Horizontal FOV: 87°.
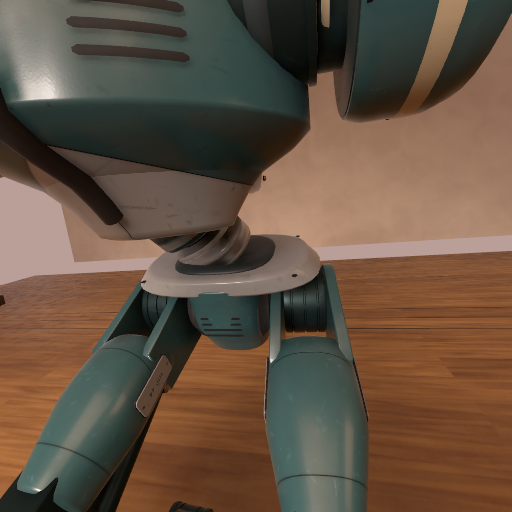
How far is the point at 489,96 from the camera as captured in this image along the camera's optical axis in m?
3.16

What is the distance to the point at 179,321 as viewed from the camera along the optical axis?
0.45m

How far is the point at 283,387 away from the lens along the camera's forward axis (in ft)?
0.96

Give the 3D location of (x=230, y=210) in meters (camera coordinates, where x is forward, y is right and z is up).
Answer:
(0.245, -0.023, 0.041)

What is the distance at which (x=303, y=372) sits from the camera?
11.75 inches

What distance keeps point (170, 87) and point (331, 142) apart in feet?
12.71

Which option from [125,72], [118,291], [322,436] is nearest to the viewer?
[125,72]

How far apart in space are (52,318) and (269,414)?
2.40 metres

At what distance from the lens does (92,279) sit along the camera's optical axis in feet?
10.80

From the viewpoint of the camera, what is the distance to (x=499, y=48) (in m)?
3.05

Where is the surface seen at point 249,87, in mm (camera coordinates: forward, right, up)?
(166, -4, 104)

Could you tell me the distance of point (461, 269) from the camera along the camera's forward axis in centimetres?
225.6

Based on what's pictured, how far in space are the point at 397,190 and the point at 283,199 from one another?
1.50 m

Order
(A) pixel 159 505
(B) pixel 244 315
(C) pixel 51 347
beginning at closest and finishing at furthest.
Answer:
1. (B) pixel 244 315
2. (A) pixel 159 505
3. (C) pixel 51 347

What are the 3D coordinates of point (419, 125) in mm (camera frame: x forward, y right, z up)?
(3355, 2033, 1622)

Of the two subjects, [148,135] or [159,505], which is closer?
[148,135]

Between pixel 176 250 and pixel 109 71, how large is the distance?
29.1cm

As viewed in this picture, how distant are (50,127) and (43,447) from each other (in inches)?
13.21

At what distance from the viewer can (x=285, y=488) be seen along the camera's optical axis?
23.8 cm

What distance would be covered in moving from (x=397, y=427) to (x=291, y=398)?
76.8 cm

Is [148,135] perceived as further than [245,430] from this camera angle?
No

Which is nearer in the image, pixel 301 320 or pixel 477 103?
pixel 301 320

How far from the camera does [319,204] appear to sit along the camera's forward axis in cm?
378.6
